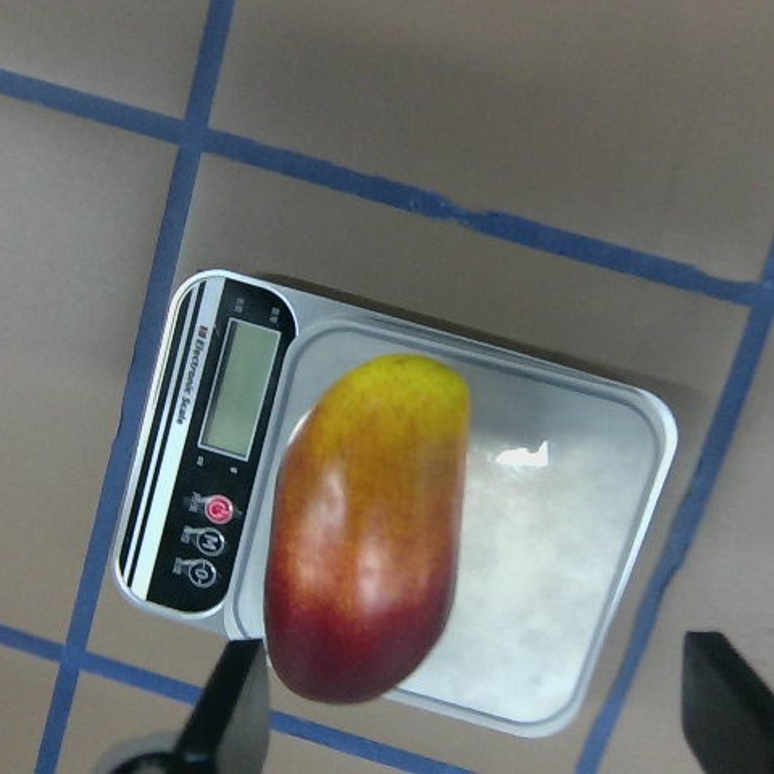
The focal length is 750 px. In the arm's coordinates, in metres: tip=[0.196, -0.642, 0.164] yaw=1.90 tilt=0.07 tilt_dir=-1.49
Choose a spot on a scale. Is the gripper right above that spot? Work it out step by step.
Scale: pixel (571, 447)
Spot straight below the gripper: (471, 510)
Offset right in the picture ≈ 0.037 m
Offset up in the picture ≈ 0.024 m
Picture right, in the arm's axes = (cos(yaw), sin(yaw)) = (cos(1.90), sin(1.90)) = (-0.323, 0.946)
Picture up, in the arm's axes = (-sin(yaw), cos(yaw)) = (-0.946, -0.323)
Move = offset right × picture right + offset up × picture up = 0.037 × (-0.323, 0.946) + 0.024 × (-0.946, -0.323) = (-0.035, 0.027) m
Target = tip + move = (0.196, -0.642) + (-0.035, 0.027) = (0.161, -0.615) m
Length of the move = √((-0.035)² + 0.027²) = 0.044 m
Lined up (within 0.02 m)? 0.044 ≥ 0.02, so no
